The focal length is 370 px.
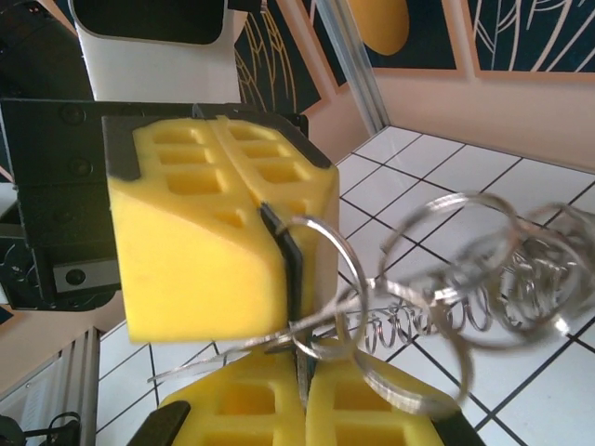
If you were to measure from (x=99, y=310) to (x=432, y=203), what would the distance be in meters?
0.636

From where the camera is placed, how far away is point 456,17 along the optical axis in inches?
19.26

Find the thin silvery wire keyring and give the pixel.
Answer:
(418, 317)

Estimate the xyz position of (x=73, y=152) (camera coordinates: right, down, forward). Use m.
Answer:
(-0.065, -0.022, 0.106)

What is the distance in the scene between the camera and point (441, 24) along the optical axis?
1.701 feet

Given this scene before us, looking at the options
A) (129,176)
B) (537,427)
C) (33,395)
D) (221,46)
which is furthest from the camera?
(33,395)

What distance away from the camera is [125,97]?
12.1 cm

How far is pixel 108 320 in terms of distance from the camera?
2.367ft

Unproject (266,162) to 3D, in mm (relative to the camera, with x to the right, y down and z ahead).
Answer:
(-7, -15, 85)

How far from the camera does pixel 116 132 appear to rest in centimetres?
8.7

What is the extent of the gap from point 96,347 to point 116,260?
0.647 m

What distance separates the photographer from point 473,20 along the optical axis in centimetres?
47.2

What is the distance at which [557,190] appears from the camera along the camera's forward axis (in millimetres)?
441

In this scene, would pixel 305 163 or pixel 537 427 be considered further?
pixel 537 427

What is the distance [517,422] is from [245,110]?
0.326 meters

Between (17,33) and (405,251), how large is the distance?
1.429 ft

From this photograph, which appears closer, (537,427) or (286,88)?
(537,427)

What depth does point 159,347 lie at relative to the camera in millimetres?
574
